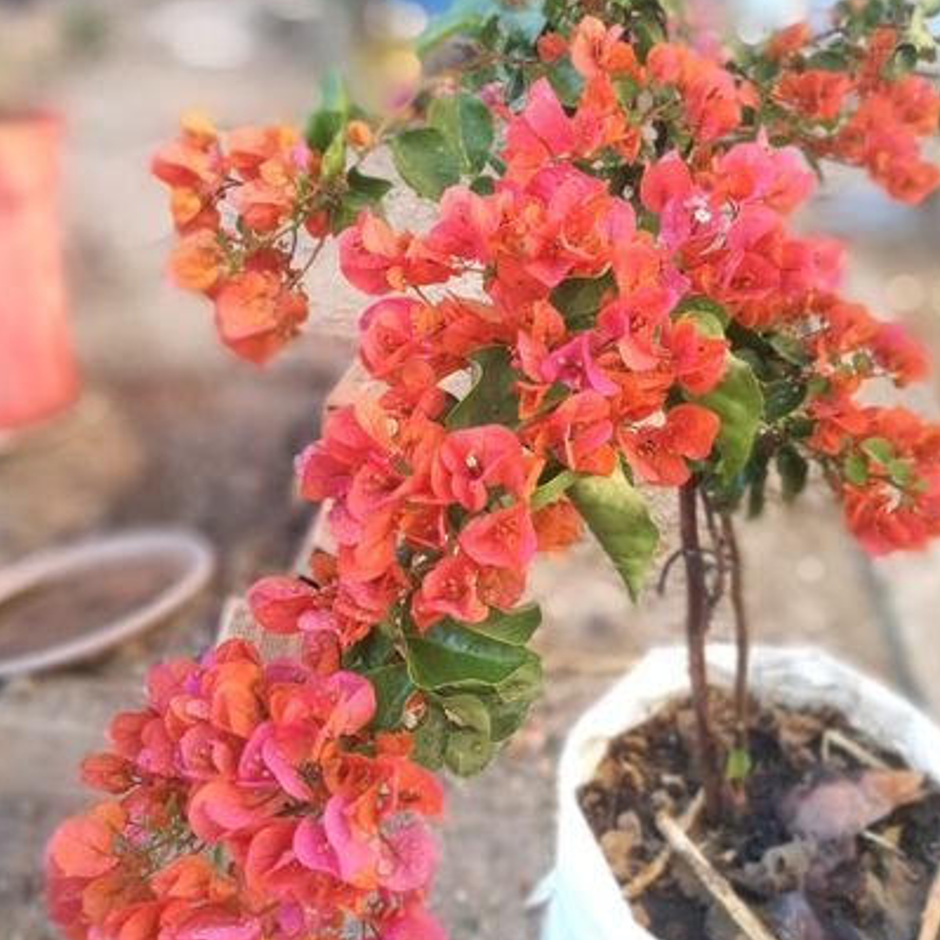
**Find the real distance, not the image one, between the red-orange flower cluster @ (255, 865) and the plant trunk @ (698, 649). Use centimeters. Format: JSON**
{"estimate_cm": 40.1}

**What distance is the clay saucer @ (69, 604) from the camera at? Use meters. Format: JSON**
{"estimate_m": 1.949}

